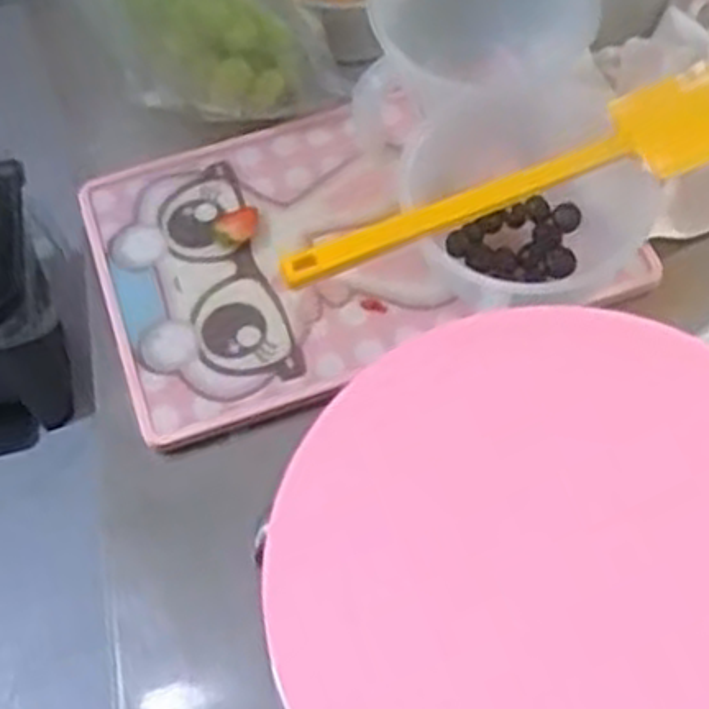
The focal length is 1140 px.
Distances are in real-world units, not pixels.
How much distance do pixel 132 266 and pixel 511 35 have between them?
0.32 metres

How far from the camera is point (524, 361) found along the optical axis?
0.62 m

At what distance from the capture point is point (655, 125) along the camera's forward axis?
694 mm

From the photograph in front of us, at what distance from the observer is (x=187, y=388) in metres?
0.73

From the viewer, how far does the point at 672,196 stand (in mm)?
778

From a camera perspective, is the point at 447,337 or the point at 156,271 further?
the point at 156,271

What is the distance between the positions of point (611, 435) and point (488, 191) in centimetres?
16.2

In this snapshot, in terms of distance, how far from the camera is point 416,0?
813 millimetres

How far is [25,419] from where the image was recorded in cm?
150.6

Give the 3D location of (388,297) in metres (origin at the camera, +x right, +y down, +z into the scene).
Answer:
(0.022, -0.038, 0.755)

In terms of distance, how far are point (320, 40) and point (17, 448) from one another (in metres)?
0.90

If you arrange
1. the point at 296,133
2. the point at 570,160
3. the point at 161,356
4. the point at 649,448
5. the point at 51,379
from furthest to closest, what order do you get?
the point at 51,379 > the point at 296,133 > the point at 161,356 > the point at 570,160 > the point at 649,448

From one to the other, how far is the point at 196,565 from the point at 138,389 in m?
0.12

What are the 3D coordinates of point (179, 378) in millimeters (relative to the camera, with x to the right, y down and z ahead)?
(-112, 15, 735)

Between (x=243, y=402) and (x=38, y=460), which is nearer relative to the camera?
(x=243, y=402)

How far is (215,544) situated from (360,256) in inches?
8.69

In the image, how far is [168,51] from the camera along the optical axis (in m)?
0.85

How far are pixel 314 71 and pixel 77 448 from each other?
32.62 inches

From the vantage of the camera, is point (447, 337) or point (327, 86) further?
point (327, 86)

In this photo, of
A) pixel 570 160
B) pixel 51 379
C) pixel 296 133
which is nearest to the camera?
pixel 570 160

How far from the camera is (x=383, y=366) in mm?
615

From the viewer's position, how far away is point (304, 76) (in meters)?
0.84

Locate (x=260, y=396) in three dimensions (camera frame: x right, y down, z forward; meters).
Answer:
(-0.060, 0.026, 0.725)
